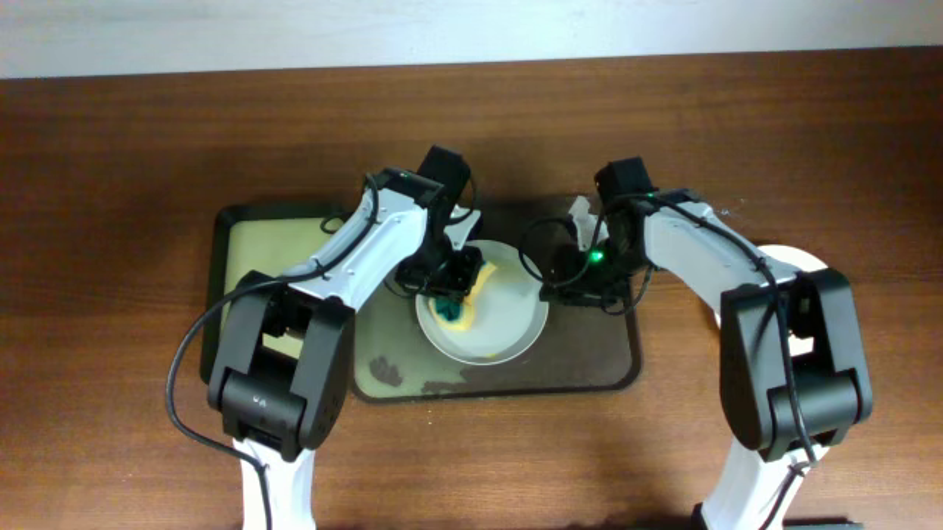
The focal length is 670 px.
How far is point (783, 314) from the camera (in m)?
0.531
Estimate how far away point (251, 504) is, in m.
0.603
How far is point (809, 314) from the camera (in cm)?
53.6
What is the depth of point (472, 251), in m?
0.832
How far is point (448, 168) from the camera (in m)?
0.749
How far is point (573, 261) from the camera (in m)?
0.840
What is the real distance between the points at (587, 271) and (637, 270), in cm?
6.7
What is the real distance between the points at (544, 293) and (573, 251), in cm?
8.8
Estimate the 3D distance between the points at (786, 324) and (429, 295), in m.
0.429
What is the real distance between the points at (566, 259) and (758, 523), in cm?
35.7
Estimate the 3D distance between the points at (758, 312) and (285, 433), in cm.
36.6
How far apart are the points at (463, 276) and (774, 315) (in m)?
0.399
